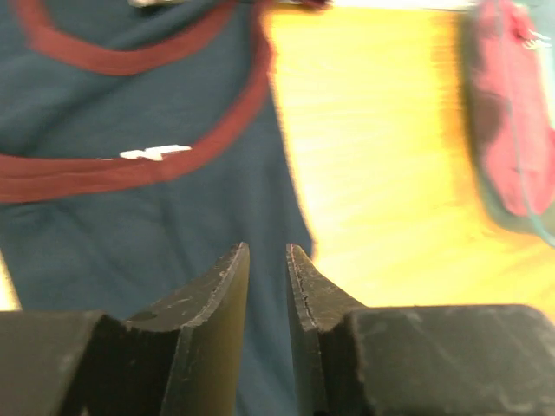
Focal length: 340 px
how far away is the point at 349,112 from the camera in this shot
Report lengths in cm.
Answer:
In this image, the depth of the point at 349,112 is roughly 36.8 cm.
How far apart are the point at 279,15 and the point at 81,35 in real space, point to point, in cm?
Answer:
The straight-line distance between the point at 279,15 and the point at 81,35 is 18.4 cm.
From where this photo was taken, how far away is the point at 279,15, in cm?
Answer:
The point at 279,15 is at a depth of 33.9 cm.
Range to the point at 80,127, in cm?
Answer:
The range from the camera to the point at 80,127 is 25.1 cm.
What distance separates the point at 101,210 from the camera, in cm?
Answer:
From the viewpoint of this photo, the point at 101,210 is 25.7 cm away.
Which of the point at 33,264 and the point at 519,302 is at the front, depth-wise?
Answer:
For the point at 33,264 versus the point at 519,302, closer to the camera is the point at 33,264.
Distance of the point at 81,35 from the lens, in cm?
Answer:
Relative to the camera, the point at 81,35 sits at a depth of 25.5 cm.
